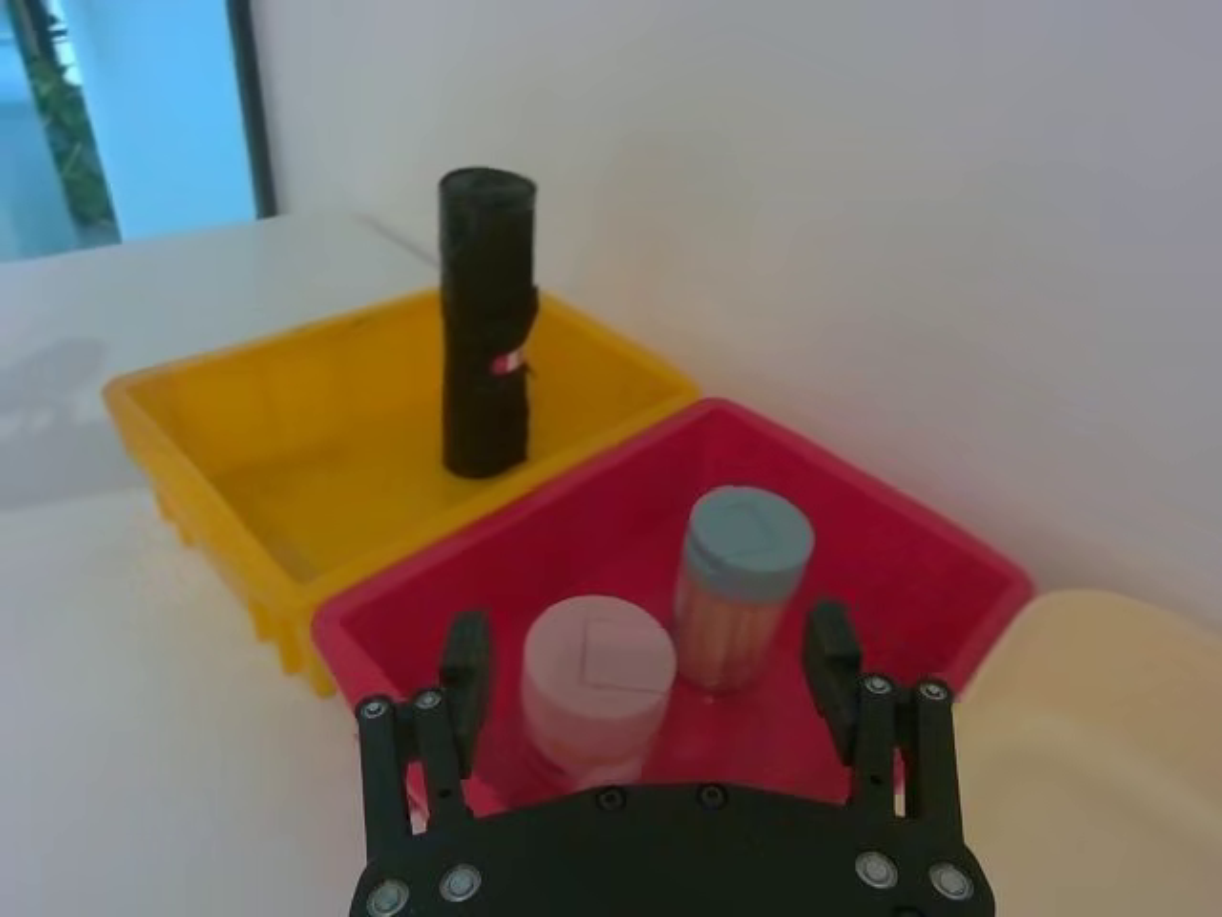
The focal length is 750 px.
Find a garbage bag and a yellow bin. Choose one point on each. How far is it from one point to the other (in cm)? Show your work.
Garbage bag: pixel (485, 323), depth ≈ 36.3 cm
Yellow bin: pixel (266, 459), depth ≈ 42.6 cm
Gap across the image ≈ 15.1 cm
Depth gap = 42.6 - 36.3 = 6.3 cm
Total distance = sqrt(gap across the image^2 + depth gap^2) = sqrt(15.1^2 + 6.3^2) = 16.4 cm
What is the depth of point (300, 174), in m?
0.751
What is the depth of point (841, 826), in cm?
10.6
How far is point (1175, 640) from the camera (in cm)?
30.7
